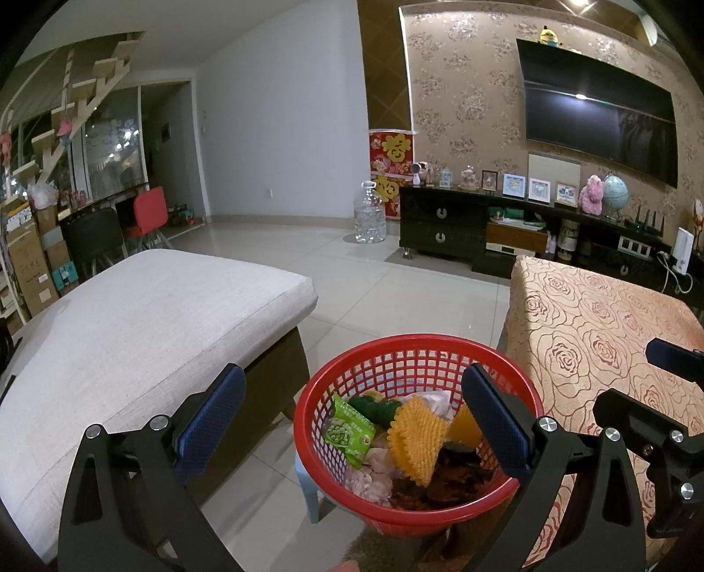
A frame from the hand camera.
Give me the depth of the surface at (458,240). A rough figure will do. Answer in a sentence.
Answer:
The surface at (458,240) sits 142 centimetres from the camera.
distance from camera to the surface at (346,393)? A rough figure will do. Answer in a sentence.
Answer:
From the look of it, the surface at (346,393) is 28 centimetres from the camera.
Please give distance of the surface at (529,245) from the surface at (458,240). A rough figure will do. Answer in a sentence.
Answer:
The direct distance between the surface at (529,245) and the surface at (458,240) works out to 42 centimetres.
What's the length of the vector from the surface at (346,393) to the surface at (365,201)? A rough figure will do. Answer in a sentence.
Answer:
The distance separating the surface at (346,393) and the surface at (365,201) is roughly 174 centimetres.
